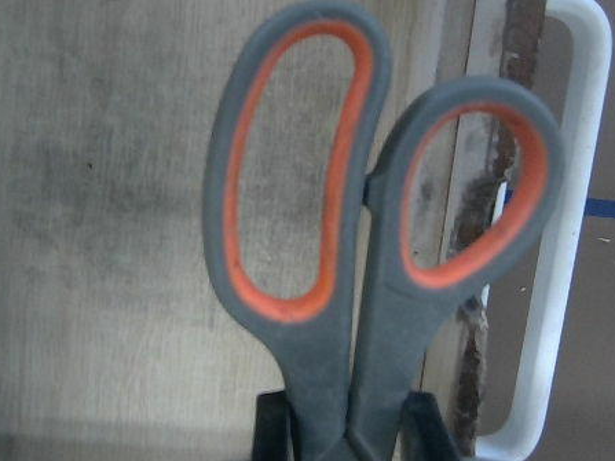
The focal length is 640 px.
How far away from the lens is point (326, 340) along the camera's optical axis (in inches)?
5.82

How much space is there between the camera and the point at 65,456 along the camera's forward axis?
259 mm

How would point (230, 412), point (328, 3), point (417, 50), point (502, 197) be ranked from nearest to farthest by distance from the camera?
point (328, 3), point (502, 197), point (417, 50), point (230, 412)

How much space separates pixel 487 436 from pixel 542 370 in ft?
0.110

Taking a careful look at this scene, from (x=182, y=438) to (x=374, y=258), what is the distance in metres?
0.153

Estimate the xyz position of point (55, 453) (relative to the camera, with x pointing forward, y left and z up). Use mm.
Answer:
(258, 101, -89)

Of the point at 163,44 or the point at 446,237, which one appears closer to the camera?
the point at 446,237

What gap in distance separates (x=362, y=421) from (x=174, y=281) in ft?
0.393

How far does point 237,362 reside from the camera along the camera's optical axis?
25.6 cm

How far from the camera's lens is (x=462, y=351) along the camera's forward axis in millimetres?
191

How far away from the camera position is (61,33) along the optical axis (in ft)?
0.744

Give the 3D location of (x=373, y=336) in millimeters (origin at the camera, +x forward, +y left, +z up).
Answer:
(147, -15, -24)

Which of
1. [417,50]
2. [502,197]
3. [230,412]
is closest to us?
[502,197]

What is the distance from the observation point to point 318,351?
148 mm

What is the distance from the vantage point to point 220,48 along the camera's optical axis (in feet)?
0.761

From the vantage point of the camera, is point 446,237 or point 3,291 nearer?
point 446,237

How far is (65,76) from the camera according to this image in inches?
9.04

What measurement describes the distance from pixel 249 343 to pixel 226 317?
1.4cm

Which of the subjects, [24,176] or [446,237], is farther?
[24,176]

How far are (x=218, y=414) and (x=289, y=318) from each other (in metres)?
0.128

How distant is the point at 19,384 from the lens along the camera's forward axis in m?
0.251

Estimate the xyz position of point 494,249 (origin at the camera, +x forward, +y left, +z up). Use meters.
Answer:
(0.152, -0.044, -0.005)

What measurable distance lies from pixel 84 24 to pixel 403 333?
6.41 inches
